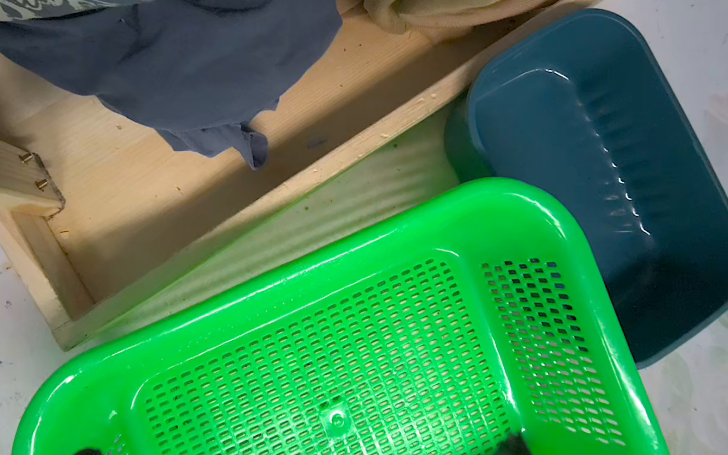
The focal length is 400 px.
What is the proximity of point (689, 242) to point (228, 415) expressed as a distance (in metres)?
0.40

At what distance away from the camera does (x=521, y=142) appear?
386 mm

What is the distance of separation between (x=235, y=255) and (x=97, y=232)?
0.11 meters

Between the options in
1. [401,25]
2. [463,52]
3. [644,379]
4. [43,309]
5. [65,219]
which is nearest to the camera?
[43,309]

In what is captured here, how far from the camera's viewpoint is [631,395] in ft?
0.96

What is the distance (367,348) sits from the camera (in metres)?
0.34

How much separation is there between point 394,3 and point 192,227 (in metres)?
0.22

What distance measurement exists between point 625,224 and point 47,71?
18.98 inches

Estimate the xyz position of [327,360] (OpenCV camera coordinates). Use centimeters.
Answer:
(-3.3, 10.2, 32.9)

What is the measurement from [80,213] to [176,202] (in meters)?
0.07

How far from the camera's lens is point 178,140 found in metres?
0.29

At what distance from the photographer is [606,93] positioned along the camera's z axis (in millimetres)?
383

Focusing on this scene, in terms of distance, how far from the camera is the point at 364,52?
1.143ft

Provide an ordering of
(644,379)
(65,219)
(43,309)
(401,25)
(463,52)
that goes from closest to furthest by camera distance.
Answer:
(43,309) → (65,219) → (401,25) → (463,52) → (644,379)

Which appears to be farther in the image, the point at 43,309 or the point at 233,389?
the point at 233,389

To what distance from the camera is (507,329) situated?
0.35 metres

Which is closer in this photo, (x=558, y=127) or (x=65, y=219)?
(x=65, y=219)

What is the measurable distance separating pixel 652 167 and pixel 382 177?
0.747 feet

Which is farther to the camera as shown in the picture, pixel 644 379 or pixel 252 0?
pixel 644 379

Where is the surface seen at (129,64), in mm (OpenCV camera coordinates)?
(-152, -99, 235)

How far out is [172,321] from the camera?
0.710ft

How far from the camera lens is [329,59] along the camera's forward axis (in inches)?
13.37

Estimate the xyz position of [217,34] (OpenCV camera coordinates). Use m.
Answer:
(-0.097, -0.118, 0.248)
